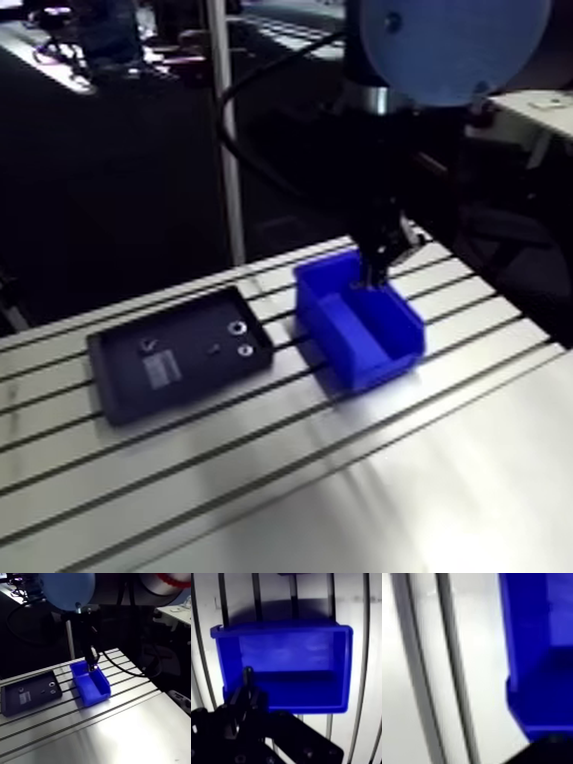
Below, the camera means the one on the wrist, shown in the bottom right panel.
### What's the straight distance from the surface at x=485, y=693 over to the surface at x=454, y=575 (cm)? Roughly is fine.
Roughly 9 cm in a straight line.

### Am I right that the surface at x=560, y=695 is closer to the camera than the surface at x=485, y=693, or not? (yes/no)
yes

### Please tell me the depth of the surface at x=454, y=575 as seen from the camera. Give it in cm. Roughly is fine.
I'd say 29 cm.

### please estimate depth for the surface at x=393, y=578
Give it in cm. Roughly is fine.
I'd estimate 29 cm.

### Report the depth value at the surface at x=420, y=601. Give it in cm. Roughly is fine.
Its depth is about 30 cm.

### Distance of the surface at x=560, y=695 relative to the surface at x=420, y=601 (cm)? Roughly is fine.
Roughly 12 cm.

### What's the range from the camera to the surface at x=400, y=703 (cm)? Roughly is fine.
Looks like 33 cm.

